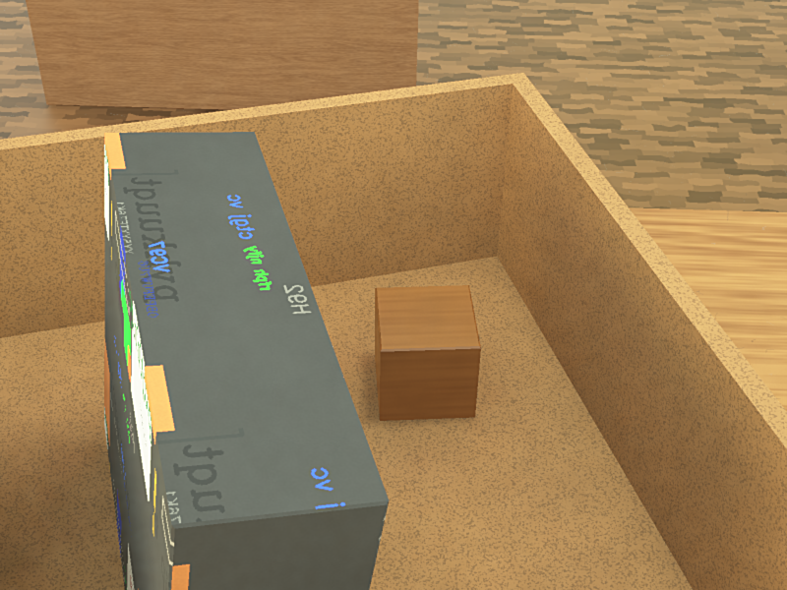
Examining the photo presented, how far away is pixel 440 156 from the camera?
0.63m

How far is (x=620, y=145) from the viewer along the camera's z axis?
2.37m

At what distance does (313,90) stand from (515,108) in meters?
1.84

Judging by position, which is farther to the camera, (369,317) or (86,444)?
(369,317)

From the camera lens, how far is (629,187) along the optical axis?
224.1 centimetres

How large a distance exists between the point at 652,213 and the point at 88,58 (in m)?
1.89

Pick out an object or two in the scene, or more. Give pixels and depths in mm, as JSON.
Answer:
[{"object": "box", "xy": [224, 382], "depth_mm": 354}]

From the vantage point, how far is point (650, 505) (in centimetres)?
52.7

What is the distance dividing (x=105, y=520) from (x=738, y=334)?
1.166 feet

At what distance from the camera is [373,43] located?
233.8cm

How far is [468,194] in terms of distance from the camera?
64.9 centimetres

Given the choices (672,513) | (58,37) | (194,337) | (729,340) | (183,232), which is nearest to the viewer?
(194,337)

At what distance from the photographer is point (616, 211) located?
1.701 ft

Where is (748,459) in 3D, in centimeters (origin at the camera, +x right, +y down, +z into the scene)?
(13.6, 6.3, 43.3)

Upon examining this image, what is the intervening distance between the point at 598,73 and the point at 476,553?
2230 mm

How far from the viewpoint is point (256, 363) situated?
363 millimetres

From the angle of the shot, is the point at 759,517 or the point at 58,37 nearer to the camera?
the point at 759,517

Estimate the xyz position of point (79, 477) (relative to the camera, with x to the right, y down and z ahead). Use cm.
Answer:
(-15.1, 8.8, 54.4)
